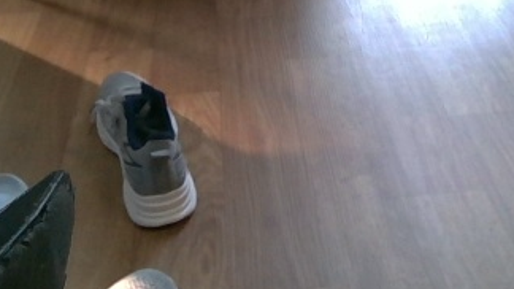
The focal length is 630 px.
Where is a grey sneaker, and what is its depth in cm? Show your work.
Location: (135, 123)
Endpoints: (119, 157), (177, 135)
Size in pixels = √((177 − 119)² + (157 − 135)²) = 62 px
Real size ≈ 7.1 cm
Distance = focal length × real size / size in pixels = 630 × 7.1 / 62 = 72.1 cm
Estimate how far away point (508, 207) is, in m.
0.781
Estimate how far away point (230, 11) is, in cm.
117.6
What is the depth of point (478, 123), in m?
0.913
